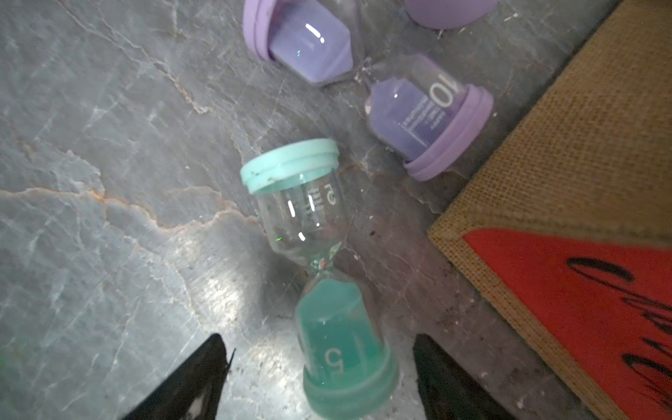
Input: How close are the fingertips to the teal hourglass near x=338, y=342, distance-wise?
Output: about 0.5 centimeters
